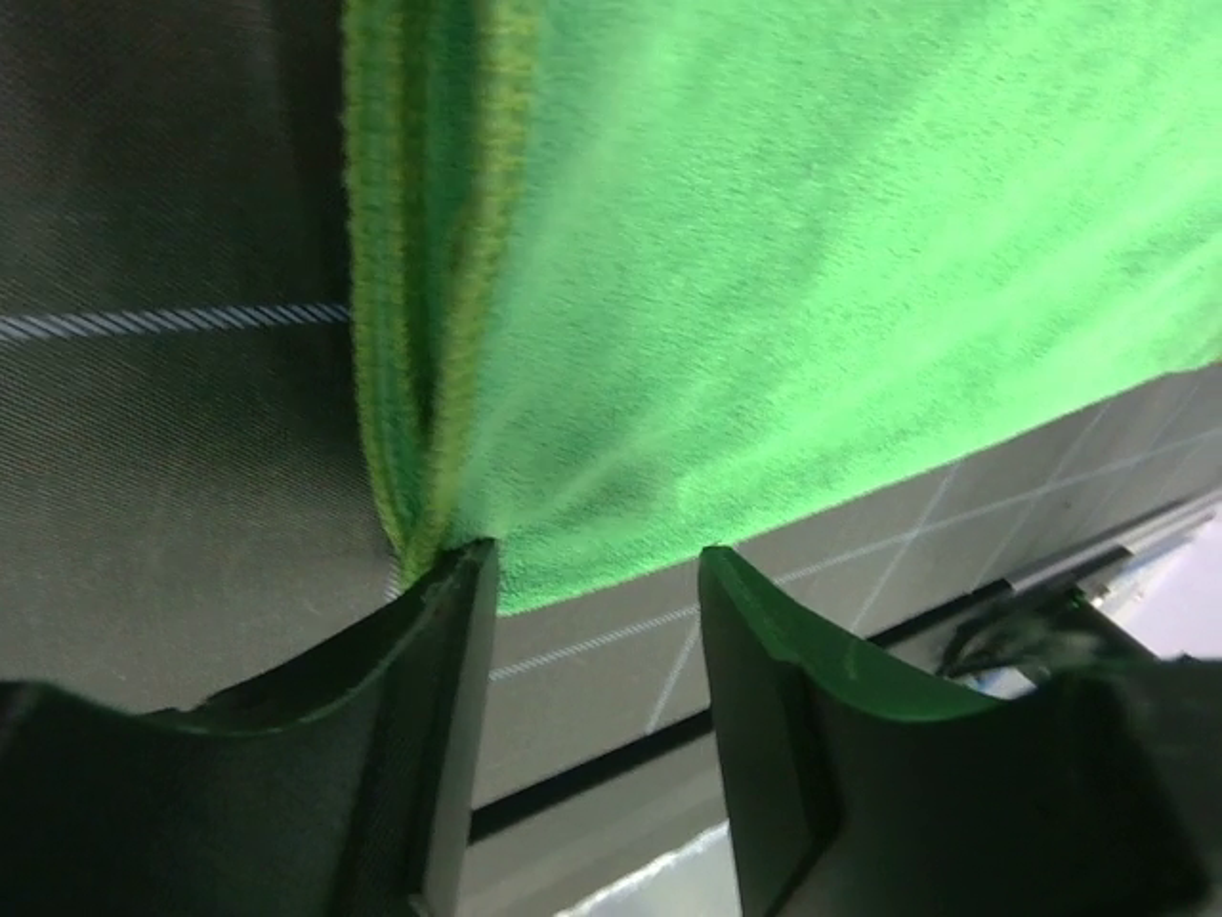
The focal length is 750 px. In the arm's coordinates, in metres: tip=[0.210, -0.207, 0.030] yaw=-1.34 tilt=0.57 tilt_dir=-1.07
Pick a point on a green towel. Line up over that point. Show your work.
Green towel: at (757, 262)
Spot straight below the gripper: (565, 517)
Error right in the picture ≈ 0.040 m
Error up in the picture ≈ 0.049 m
Picture right, in the arm's axes = (cos(yaw), sin(yaw)) = (cos(-1.34), sin(-1.34)) = (0.229, -0.973)
Picture up, in the arm's axes = (-sin(yaw), cos(yaw)) = (0.973, 0.229)
Move = error right × picture right + error up × picture up = 0.040 × (0.229, -0.973) + 0.049 × (0.973, 0.229) = (0.057, -0.028) m
New position = tip + move = (0.210, -0.207) + (0.057, -0.028) = (0.267, -0.235) m
Length of the move = √(0.057² + (-0.028)²) = 0.064 m
Lined up before the move (within 0.02 m)? 0.064 ≥ 0.02, so no
